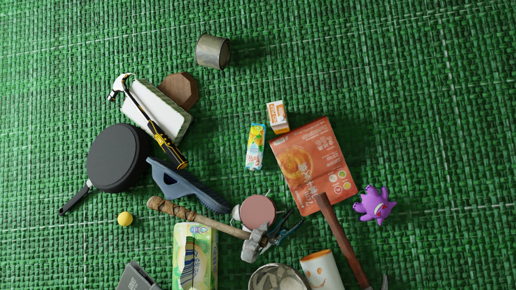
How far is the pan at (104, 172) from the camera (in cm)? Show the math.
Edge pixels: (106, 128), (62, 214)
Real size parallel to the image plane ≈ 27.5 cm
Size in pixels = √((106 - 62)² + (214 - 128)²) = 97 px
Focal length ≈ 370 px
Depth = focal length × real size / size in pixels = 370 × 27.5 / 97 = 104.9 cm
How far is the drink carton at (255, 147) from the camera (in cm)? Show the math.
Edge pixels: (258, 123), (252, 171)
Real size parallel to the image plane ≈ 12.9 cm
Size in pixels = √((258 - 252)² + (171 - 123)²) = 48 px
Depth = focal length × real size / size in pixels = 370 × 12.9 / 48 = 99.4 cm
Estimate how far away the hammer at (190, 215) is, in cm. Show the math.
Edge pixels: (146, 205), (266, 233)
Real size parallel to the image plane ≈ 30.3 cm
Size in pixels = √((266 - 146)² + (233 - 205)²) = 123 px
Depth = focal length × real size / size in pixels = 370 × 30.3 / 123 = 91.1 cm
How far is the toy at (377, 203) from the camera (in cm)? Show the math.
Edge pixels: (385, 187), (361, 220)
Real size parallel to the image plane ≈ 10.3 cm
Size in pixels = √((385 - 361)² + (220 - 187)²) = 41 px
Depth = focal length × real size / size in pixels = 370 × 10.3 / 41 = 93.0 cm
